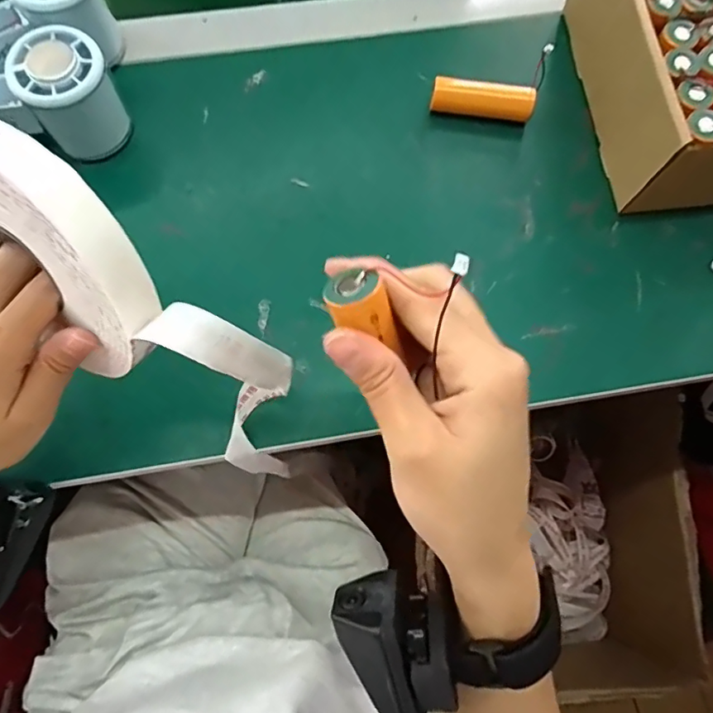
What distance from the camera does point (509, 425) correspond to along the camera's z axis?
174 millimetres

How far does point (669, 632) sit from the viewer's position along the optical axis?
26.80 inches

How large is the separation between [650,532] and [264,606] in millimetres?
633

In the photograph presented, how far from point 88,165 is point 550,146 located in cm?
32.9

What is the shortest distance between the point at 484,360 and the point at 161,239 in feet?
0.91

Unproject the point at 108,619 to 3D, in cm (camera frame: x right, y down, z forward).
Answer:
(-19.4, 20.6, 39.4)

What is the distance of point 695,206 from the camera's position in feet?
1.21

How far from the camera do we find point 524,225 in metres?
0.37

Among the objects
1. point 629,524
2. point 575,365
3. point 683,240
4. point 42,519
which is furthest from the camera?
point 629,524

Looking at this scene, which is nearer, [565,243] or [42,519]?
[42,519]

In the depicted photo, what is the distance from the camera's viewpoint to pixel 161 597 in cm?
39.7

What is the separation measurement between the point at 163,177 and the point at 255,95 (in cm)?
9.0

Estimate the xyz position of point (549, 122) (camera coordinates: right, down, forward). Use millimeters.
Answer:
(140, -170, 389)

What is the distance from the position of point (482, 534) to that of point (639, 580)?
2.503ft

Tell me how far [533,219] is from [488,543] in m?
0.26

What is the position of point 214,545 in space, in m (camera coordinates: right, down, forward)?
(-0.128, 0.171, 0.460)

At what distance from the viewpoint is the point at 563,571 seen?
0.81m

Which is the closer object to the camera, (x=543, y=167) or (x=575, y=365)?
(x=575, y=365)

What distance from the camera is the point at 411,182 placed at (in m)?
0.37

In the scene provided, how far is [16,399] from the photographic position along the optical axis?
0.23 metres

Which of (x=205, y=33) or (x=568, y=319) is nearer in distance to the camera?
(x=568, y=319)

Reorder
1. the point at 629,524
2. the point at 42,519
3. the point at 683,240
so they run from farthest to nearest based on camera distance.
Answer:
1. the point at 629,524
2. the point at 683,240
3. the point at 42,519

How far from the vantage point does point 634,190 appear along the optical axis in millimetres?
348
